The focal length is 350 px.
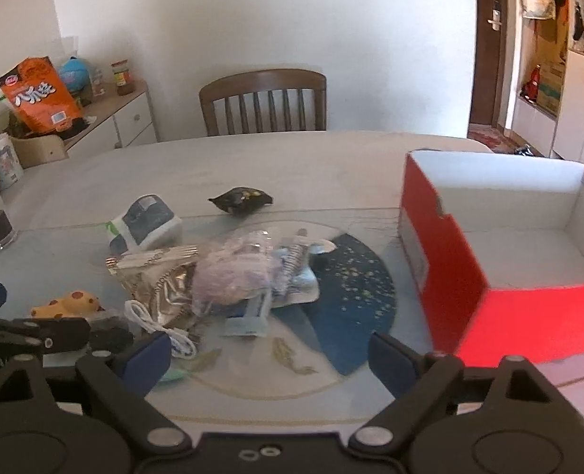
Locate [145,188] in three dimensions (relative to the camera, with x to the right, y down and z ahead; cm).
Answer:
(-24.0, -8.1, 50.4)

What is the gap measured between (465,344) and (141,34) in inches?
47.83

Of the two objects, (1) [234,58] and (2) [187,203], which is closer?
(2) [187,203]

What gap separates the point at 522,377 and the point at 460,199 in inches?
13.42

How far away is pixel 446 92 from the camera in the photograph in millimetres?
1183

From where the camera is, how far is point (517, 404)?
54 millimetres

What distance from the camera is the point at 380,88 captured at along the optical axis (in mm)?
1162

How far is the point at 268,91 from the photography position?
43.11 inches

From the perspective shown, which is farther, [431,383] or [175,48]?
[175,48]

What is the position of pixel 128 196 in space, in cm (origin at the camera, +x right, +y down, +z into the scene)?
(-26.4, -6.7, 48.8)

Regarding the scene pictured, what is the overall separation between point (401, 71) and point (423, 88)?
0.394 feet

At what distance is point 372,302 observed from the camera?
1.057 feet

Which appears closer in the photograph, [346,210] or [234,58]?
[346,210]

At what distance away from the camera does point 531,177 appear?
339mm

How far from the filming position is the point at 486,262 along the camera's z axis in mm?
343

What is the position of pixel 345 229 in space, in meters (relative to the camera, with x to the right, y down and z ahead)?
(0.069, -0.010, 0.418)

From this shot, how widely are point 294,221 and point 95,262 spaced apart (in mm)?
263

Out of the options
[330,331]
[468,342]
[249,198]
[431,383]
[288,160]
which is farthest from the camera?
[288,160]

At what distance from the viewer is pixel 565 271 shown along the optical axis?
30.4 centimetres

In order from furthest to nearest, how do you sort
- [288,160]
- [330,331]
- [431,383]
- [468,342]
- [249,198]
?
[288,160], [249,198], [330,331], [468,342], [431,383]

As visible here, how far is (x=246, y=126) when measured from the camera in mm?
1160

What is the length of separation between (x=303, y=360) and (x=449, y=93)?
1325mm

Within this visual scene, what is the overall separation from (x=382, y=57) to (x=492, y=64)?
179.8 centimetres
